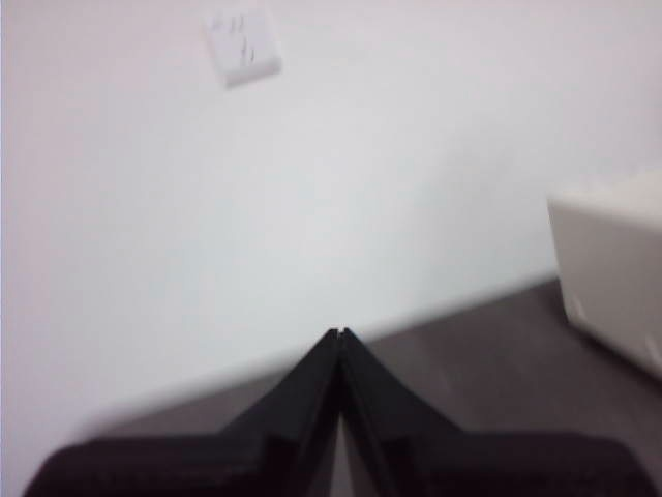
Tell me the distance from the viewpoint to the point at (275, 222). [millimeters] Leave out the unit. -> 718
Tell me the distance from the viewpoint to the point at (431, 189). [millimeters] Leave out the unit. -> 744
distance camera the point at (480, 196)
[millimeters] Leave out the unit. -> 758
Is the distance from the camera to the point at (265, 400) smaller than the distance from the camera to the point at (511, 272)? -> yep
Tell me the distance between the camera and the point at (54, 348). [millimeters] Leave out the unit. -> 709
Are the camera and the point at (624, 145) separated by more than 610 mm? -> yep
